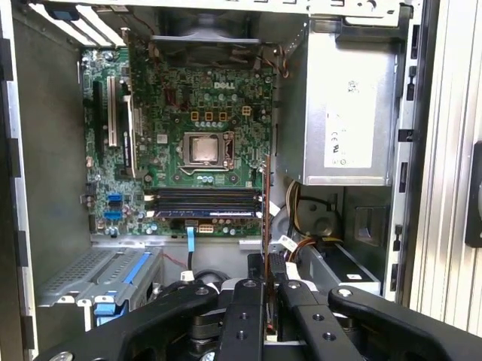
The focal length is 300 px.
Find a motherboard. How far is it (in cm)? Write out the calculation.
Location: (178, 137)
Edge pixels: (85, 136), (270, 136)
Size in pixels = 270 - 85 = 185 px
Real size: about 24.4 cm
Distance = focal length * real size / size in pixels = 300 * 24.4 / 185 = 39.6 cm
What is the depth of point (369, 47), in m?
0.25
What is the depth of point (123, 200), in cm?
40.1
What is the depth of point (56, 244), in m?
0.33
